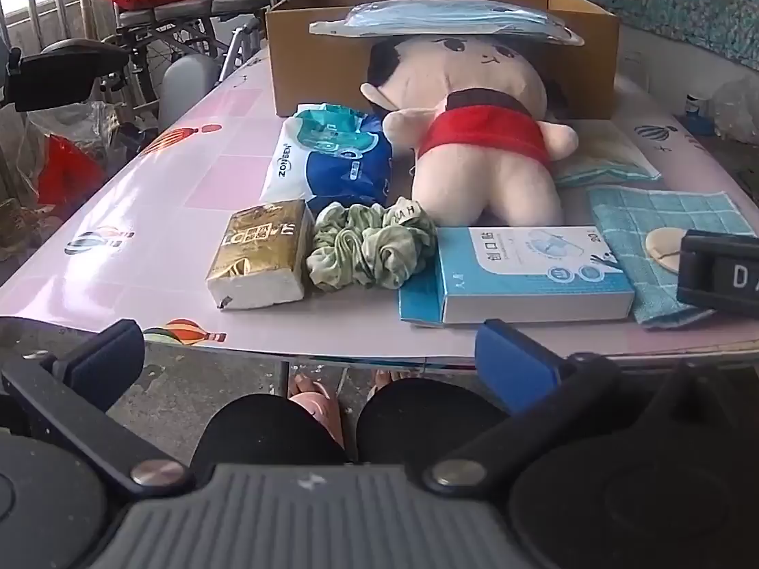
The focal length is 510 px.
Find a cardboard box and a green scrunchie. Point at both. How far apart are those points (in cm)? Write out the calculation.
Cardboard box: at (317, 66), depth ≈ 52.3 cm
Green scrunchie: at (369, 248), depth ≈ 27.9 cm
Offset in the image plane ≈ 17.3 cm
Depth offset = 52.3 − 27.9 = 24.4 cm
Straight-line distance = √(offset in the image plane² + depth offset²) = √(17.3² + 24.4²) = 29.9 cm
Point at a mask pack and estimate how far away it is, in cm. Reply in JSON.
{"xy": [445, 20], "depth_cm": 38.7}
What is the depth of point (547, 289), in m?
0.245
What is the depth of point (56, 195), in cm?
126.4
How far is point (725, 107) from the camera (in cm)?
145.5
